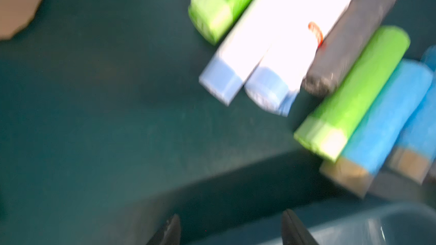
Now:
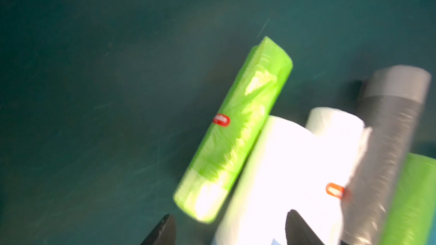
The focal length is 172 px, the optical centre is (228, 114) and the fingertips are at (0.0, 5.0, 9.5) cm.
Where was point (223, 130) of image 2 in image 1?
out of view
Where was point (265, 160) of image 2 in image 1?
out of view
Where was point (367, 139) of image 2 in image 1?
out of view
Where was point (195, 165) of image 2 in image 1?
out of view
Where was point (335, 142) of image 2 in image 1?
out of view
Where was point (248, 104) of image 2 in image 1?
out of view
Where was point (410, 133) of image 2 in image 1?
[388, 3]
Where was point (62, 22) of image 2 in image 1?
out of view
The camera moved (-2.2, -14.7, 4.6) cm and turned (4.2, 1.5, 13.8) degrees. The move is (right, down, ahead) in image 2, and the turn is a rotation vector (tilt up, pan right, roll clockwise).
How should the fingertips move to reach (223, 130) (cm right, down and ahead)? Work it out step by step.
Match in image 1: out of view, so can't triangulate
Depth ≈ 14.1 cm
Right of the camera = (x − centre x) × depth ÷ focal length = (223 − 228) × 14.1 ÷ 172 = -0.4 cm
Down from the camera = (y − centre y) × depth ÷ focal length = (130 − 114) × 14.1 ÷ 172 = 1.3 cm
From the fingertips = (right, down, depth) − fingertips = (-0.4, 1.3, 14.1) − (0.0, 5.0, 9.5) = (-0.4, -3.7, 4.6) cm
Between the fingers? no
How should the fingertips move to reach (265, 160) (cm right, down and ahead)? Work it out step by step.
Match in image 1: out of view, so can't triangulate
Depth ≈ 14.5 cm
Right of the camera ≈ 3.1 cm
Down from the camera ≈ 3.6 cm
From the fingertips = (right, down, depth) − fingertips = (3.1, 3.6, 14.5) − (0.0, 5.0, 9.5) = (3.1, -1.4, 5.0) cm
Between the fingers? no
